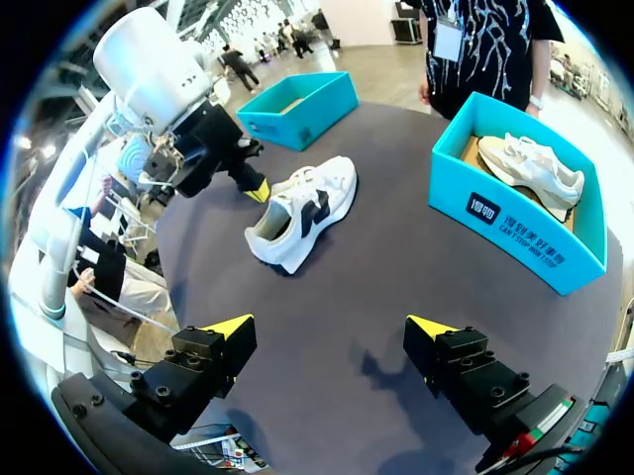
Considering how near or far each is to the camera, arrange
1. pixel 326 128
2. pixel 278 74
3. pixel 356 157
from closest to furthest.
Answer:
pixel 356 157 → pixel 326 128 → pixel 278 74

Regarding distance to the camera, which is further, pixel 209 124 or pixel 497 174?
pixel 497 174

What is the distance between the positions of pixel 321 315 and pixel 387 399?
19.3cm

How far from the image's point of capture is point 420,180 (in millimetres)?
416

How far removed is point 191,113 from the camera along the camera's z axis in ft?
0.543

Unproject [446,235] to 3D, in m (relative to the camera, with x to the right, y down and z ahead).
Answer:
(0.215, -0.016, 0.347)

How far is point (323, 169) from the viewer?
389 millimetres

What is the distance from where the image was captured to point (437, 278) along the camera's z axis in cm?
32.1

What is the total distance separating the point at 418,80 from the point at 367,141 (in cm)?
272.4

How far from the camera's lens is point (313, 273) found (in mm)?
401

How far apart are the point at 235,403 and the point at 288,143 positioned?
0.729 meters

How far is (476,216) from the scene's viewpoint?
29.4cm

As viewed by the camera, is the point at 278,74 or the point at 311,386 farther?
the point at 278,74

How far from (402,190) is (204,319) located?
1.862 feet

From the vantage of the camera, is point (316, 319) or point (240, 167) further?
point (316, 319)

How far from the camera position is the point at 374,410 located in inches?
10.01

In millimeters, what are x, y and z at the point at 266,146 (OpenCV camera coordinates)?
(-235, -353, 680)

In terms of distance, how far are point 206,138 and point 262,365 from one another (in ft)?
1.308

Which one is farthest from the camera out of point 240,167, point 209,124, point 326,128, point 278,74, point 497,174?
point 278,74

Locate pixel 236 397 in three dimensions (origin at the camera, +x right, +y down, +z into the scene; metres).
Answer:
(-0.205, 0.333, 0.324)

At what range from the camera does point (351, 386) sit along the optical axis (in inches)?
11.26

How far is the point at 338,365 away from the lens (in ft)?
1.015

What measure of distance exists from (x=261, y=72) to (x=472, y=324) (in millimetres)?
5926
